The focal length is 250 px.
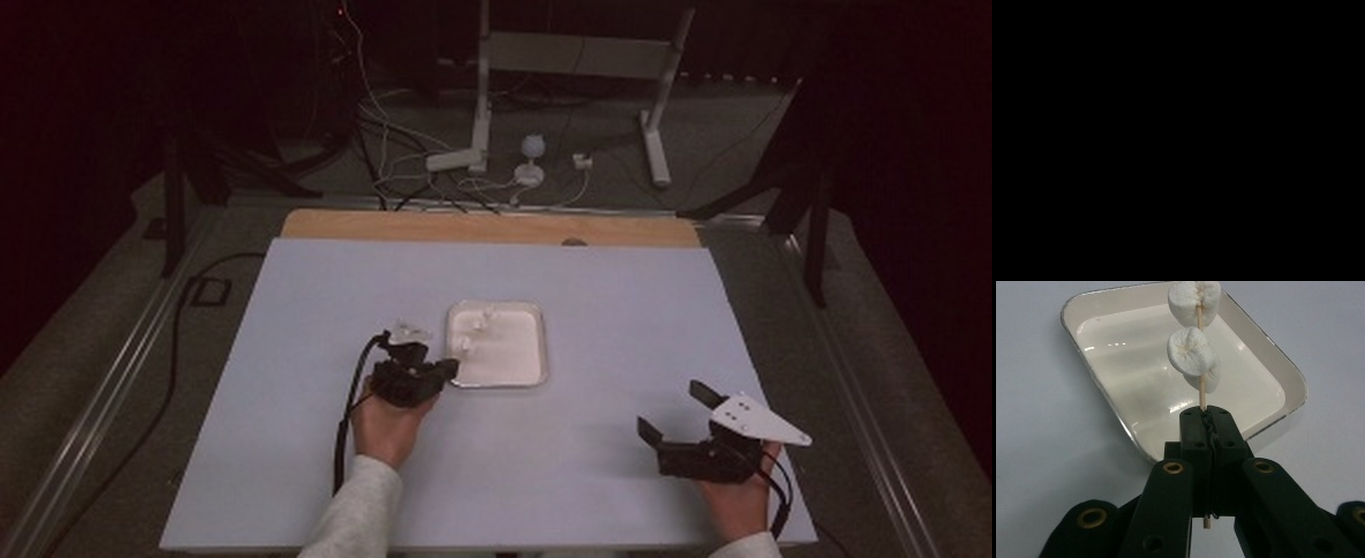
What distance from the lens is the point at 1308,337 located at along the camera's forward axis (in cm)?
26.9

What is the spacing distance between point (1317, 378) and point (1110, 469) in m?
0.206

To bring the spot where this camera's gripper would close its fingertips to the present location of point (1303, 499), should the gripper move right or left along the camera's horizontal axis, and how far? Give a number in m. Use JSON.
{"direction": "right", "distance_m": 0.019}

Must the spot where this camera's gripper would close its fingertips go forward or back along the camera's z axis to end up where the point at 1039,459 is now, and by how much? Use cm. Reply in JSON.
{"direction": "forward", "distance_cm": 2.0}

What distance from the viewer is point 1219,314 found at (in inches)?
9.21

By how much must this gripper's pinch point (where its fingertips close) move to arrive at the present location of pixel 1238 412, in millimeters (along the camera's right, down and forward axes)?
(34, -12, 73)

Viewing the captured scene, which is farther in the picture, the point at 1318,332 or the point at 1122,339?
the point at 1318,332

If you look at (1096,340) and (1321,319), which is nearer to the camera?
(1096,340)

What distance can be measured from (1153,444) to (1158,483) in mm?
89

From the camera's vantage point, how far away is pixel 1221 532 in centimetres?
14.1

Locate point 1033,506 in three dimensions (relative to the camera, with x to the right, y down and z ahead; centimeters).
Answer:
(-7.2, 4.3, 12.1)

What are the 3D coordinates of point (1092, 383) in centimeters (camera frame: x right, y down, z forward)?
(-5.8, -2.4, 16.4)

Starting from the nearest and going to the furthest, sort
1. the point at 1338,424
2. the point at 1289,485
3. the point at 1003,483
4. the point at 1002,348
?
the point at 1289,485
the point at 1003,483
the point at 1002,348
the point at 1338,424

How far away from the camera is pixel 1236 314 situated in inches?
8.80

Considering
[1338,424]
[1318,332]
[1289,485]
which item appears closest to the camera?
[1289,485]

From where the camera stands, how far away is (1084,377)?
165 millimetres

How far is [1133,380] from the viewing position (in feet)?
0.567

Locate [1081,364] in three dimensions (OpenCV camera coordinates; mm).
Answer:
(-67, -38, 170)

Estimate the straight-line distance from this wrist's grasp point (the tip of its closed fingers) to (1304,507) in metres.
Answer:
0.062

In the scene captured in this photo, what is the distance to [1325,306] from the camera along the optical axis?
0.315 meters

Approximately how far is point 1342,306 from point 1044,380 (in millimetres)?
369

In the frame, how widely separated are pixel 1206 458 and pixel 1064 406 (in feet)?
0.361

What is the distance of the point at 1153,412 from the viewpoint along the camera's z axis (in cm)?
16.5

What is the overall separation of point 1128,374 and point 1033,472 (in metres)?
0.085

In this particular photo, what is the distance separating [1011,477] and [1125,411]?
0.071m

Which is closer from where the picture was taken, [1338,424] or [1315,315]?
[1338,424]

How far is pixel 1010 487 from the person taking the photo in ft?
0.400
